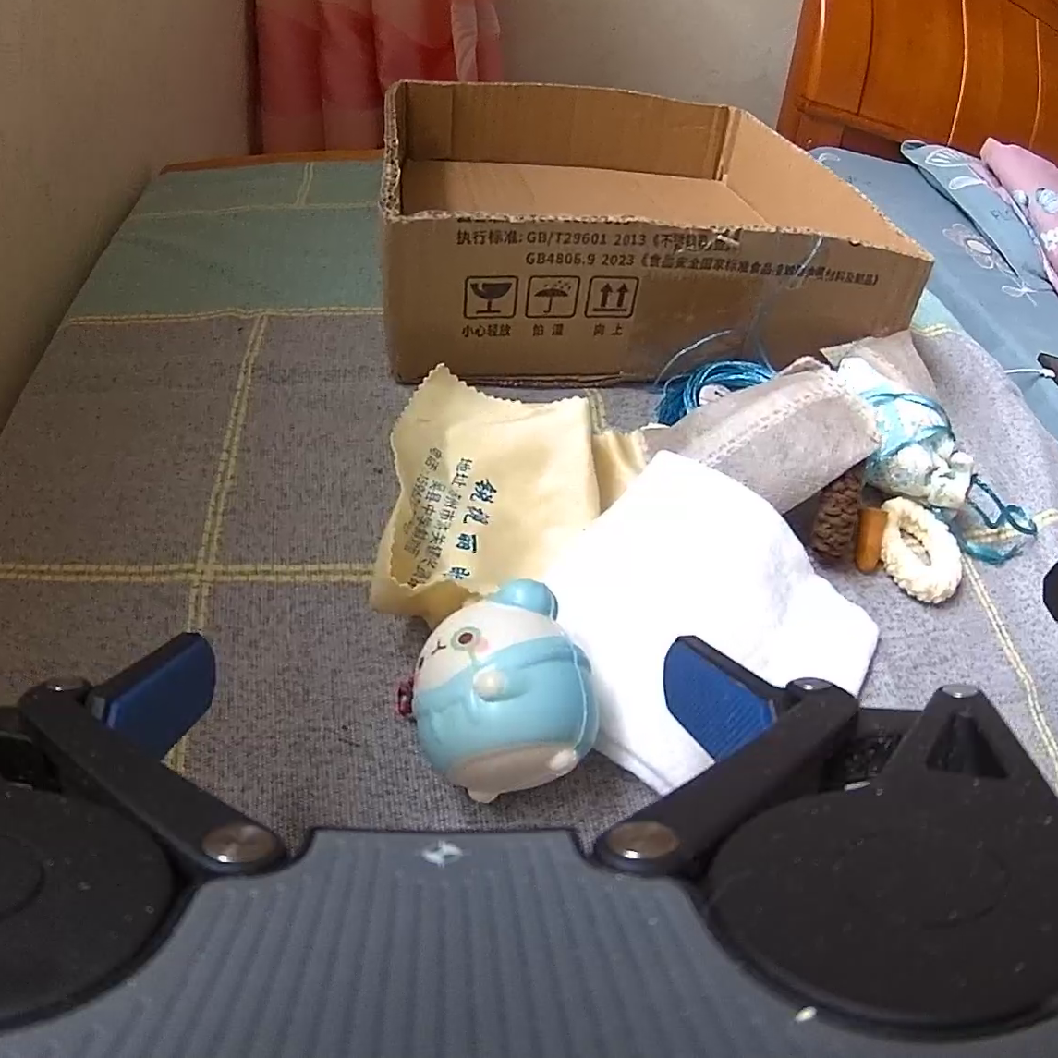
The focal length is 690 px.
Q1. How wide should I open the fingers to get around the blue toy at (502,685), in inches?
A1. 1.7 in.

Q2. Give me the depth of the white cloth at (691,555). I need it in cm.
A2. 20.3 cm.

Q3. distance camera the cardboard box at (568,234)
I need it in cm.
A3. 23.5 cm.

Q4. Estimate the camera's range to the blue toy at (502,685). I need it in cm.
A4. 14.7 cm.

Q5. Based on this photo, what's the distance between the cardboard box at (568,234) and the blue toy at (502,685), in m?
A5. 0.163 m.

